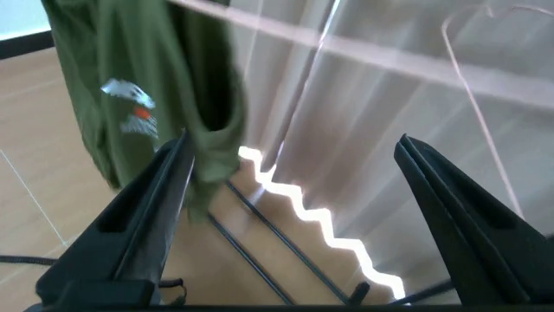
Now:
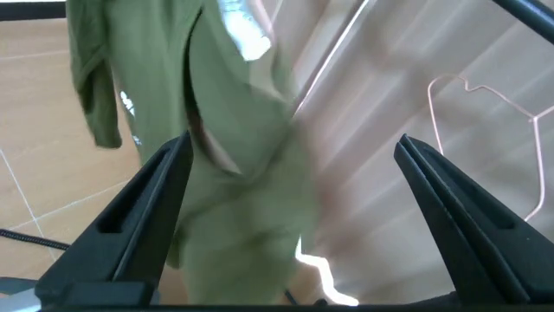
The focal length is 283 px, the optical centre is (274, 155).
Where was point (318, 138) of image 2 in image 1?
[330, 113]
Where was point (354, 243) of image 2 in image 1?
[388, 218]
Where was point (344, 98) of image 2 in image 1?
[351, 63]
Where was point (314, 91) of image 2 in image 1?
[318, 63]
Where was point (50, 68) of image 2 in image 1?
[55, 95]
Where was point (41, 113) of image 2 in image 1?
[53, 139]
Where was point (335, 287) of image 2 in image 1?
[375, 268]
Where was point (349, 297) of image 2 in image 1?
[389, 275]
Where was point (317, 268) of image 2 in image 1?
[353, 250]
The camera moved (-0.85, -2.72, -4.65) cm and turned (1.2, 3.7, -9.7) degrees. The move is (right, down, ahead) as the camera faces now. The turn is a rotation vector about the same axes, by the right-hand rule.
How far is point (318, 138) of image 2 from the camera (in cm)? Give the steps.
Same point in image 1: (330, 113)
Lens distortion: small
Without the rotation = (330, 113) rotated by (-1.2, -3.7, 9.7) degrees = (317, 128)
Parallax in y = 128 − 138 = -10 px
Pixels from centre = 128 − 155 = -27 px
Depth = (focal length × move down − pixels from centre × move ahead) / parallax = (283 × (-2.72) − (-27) × (-4.65)) / (-10) = (-769.76 − 125.55) / (-10) = -895.31 / (-10) = 89.5 cm
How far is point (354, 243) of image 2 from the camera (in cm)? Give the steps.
Same point in image 1: (388, 218)
Lens distortion: small
Without the rotation = (388, 218) rotated by (-1.2, -3.7, 9.7) degrees = (356, 239)
Parallax in y = 239 − 243 = -4 px, too small to triangulate
Depth by eye ≈ 101.1 cm
